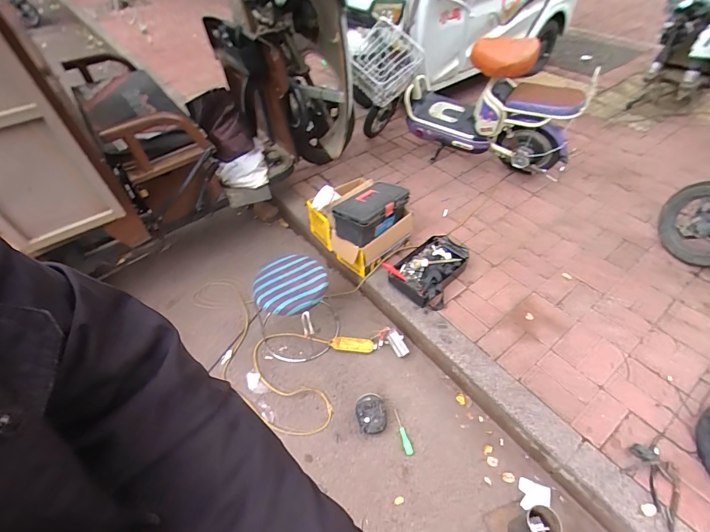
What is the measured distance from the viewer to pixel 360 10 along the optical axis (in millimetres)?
1747

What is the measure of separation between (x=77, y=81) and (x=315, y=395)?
162.3cm

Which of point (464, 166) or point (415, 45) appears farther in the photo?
point (464, 166)

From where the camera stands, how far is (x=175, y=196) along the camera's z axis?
1.403 meters

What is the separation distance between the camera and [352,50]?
6.482ft

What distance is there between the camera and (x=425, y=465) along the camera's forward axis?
1.260 metres

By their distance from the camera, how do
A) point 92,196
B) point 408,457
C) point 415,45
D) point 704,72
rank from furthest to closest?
point 704,72 → point 415,45 → point 408,457 → point 92,196

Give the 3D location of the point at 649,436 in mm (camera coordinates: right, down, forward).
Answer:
(924, 535, 1148)

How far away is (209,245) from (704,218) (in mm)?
2190

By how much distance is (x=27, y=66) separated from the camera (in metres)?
0.902

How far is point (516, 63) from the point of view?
154.8 centimetres

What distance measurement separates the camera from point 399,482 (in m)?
1.225

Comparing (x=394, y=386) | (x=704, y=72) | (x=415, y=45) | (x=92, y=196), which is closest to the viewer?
(x=92, y=196)

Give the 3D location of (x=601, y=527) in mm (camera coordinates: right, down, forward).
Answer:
(737, 782, 1092)

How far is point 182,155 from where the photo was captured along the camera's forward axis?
1317 mm

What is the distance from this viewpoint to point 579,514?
1.123 metres

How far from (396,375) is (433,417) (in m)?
0.208

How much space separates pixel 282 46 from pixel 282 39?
0.194ft

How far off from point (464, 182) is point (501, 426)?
51.60 inches

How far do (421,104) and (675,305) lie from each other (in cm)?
155.3

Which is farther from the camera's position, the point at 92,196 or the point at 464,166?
the point at 464,166

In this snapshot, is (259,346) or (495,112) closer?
(259,346)

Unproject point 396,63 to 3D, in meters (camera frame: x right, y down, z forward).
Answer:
(0.184, -0.906, 1.633)
